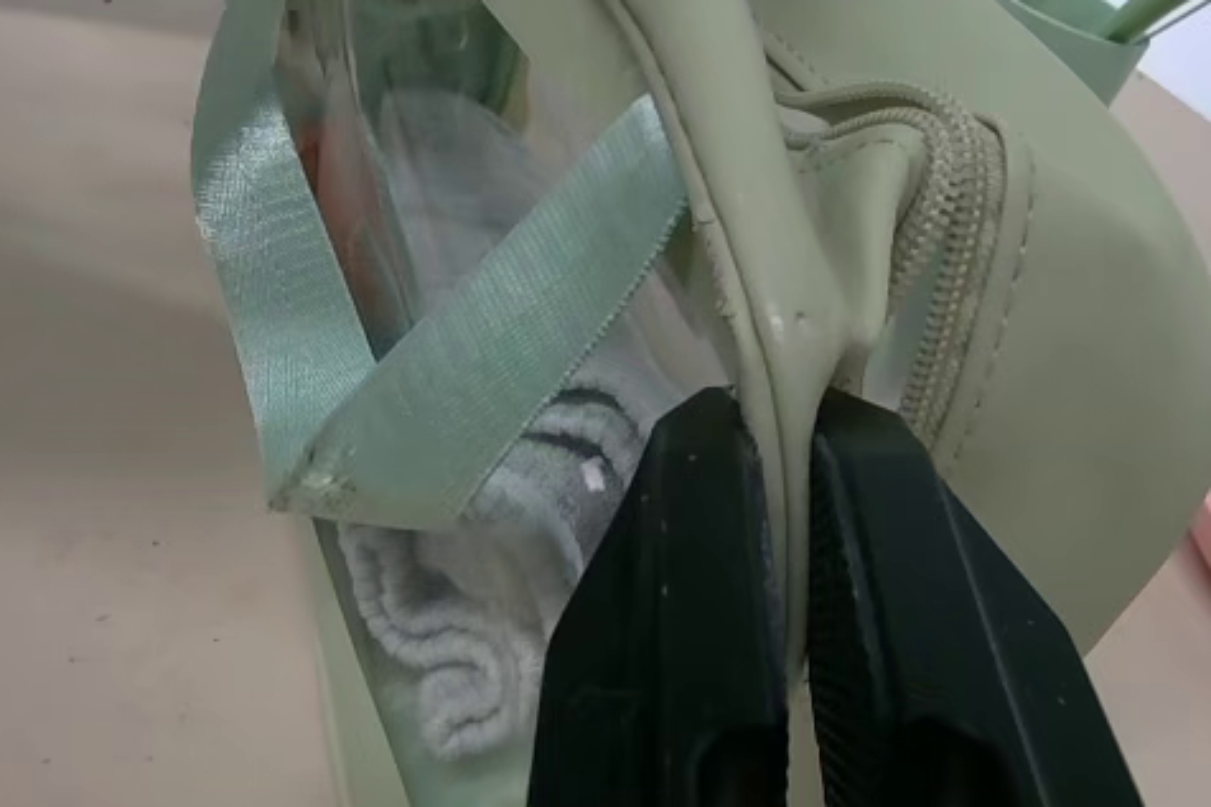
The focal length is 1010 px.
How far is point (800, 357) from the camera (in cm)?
8.6
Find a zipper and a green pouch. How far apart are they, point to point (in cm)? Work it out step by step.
Zipper: pixel (950, 225), depth ≈ 10.4 cm
Green pouch: pixel (815, 164), depth ≈ 11.0 cm
Gap in the image plane ≈ 1.5 cm
Depth gap = 11.0 − 10.4 = 0.6 cm
Distance = √(gap in the image plane² + depth gap²) = √(1.5² + 0.6²) = 1.6 cm
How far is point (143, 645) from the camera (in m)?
0.191
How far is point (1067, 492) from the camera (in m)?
0.115
